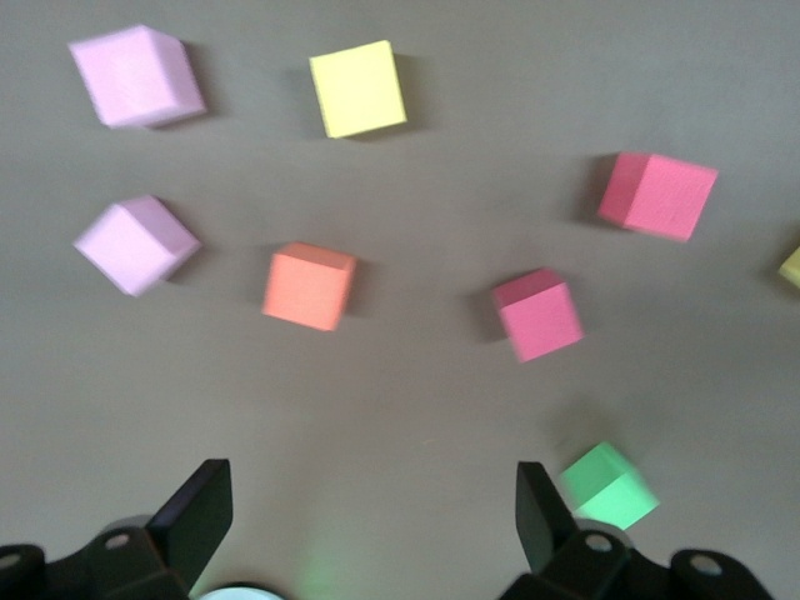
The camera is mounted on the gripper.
### How far forward until the jaws are level with the red-pink block at (534, 303)? Tell me briefly.
11.2 inches from the fingertips.

### Which is closer to the gripper's jaws: the orange block at (309, 275), or the green block at (604, 484)? Tell me briefly.
Looks like the orange block.

### How big is the sideways gap from the hand to the pink foam cube at (134, 69), and which way? Tell me briefly.
Maybe 8.0 inches to the left.

